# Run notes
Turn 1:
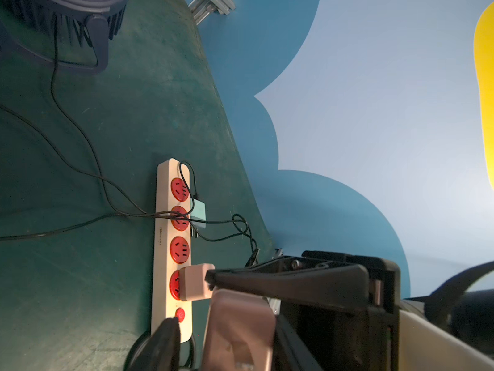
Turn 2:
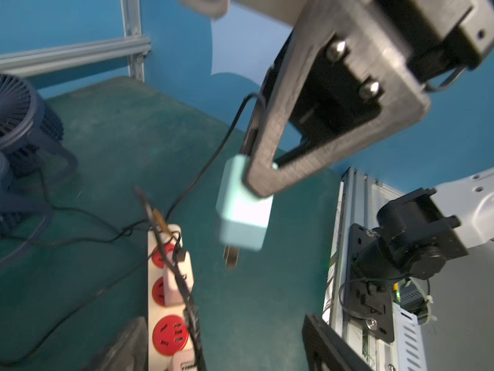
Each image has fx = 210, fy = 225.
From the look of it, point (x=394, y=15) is 81 mm from the camera.
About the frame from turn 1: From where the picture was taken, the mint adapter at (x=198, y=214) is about 343 mm away.
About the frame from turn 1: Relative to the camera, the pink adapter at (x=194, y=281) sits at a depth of 253 mm.
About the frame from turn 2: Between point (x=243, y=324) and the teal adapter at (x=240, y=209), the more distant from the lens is point (x=243, y=324).
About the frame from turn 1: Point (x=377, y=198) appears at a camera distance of 536 mm.
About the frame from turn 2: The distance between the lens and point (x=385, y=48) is 82 mm.
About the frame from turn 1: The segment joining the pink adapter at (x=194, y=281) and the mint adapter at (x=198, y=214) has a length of 115 mm.
